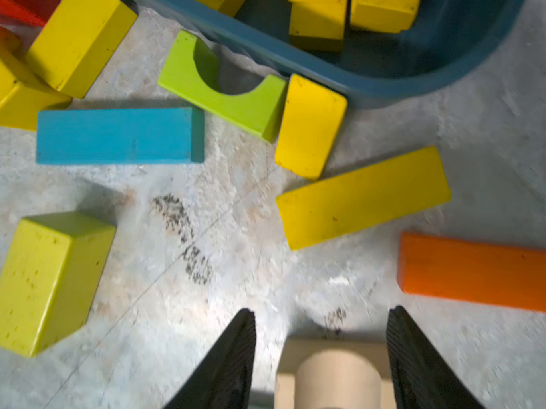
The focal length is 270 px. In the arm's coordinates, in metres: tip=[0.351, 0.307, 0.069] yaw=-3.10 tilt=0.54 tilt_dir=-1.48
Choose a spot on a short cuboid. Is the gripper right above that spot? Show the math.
Short cuboid: pixel (62, 244)
Spot straight below the gripper: (316, 271)
Offset right in the image ≈ -0.125 m
Offset up in the image ≈ 0.018 m
Image right, in the arm's axes = (cos(yaw), sin(yaw)) = (cos(-3.10), sin(-3.10)) = (-0.999, -0.042)
Image up, in the arm's axes = (-sin(yaw), cos(yaw)) = (0.042, -0.999)
Move = offset right × image right + offset up × image up = -0.125 × (-0.999, -0.042) + 0.018 × (0.042, -0.999) = (0.126, -0.013) m
Goal = tip + move = (0.351, 0.307) + (0.126, -0.013) = (0.477, 0.294) m
Distance to move = √(0.126² + (-0.013)²) = 0.127 m
Lined up (within 0.02 m)? 0.127 ≥ 0.02, so no
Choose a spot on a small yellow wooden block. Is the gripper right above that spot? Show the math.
Small yellow wooden block: pixel (352, 202)
Spot straight below the gripper: (316, 271)
Offset right in the image ≈ 0.020 m
Offset up in the image ≈ 0.038 m
Image right, in the arm's axes = (cos(yaw), sin(yaw)) = (cos(-3.10), sin(-3.10)) = (-0.999, -0.042)
Image up, in the arm's axes = (-sin(yaw), cos(yaw)) = (0.042, -0.999)
Move = offset right × image right + offset up × image up = 0.020 × (-0.999, -0.042) + 0.038 × (0.042, -0.999) = (-0.018, -0.039) m
Goal = tip + move = (0.351, 0.307) + (-0.018, -0.039) = (0.333, 0.268) m
Distance to move = √((-0.018)² + (-0.039)²) = 0.043 m
Lined up (within 0.02 m)? 0.043 ≥ 0.02, so no
